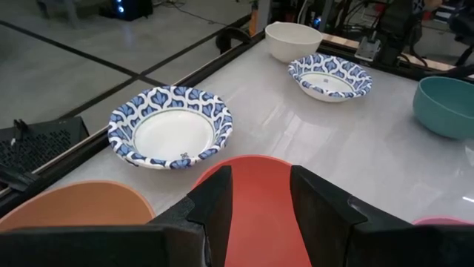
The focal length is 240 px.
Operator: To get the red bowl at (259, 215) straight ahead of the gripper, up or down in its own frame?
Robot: down
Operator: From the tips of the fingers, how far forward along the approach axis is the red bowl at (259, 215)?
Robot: 14.1 centimeters
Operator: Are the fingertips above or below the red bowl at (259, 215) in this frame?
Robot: above
